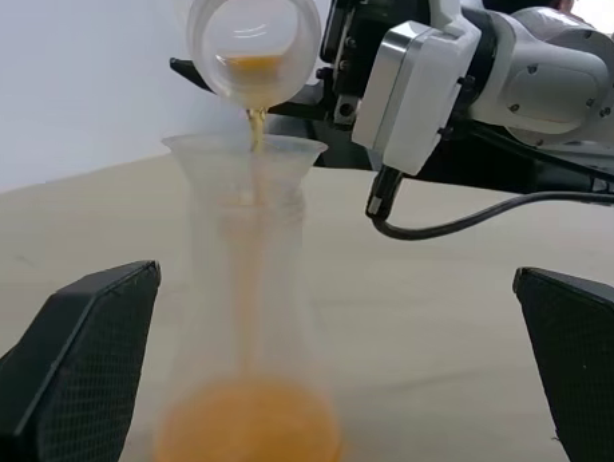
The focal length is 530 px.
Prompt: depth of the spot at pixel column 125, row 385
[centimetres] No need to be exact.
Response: Roughly 8 centimetres

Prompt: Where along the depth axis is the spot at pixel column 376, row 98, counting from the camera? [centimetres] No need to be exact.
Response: Roughly 19 centimetres

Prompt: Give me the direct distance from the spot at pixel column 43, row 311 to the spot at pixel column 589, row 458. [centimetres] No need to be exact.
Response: Roughly 8 centimetres

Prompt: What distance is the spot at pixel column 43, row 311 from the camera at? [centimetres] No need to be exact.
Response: Roughly 7 centimetres

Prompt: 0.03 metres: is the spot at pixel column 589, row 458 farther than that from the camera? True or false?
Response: True

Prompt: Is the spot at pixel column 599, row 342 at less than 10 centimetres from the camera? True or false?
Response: True

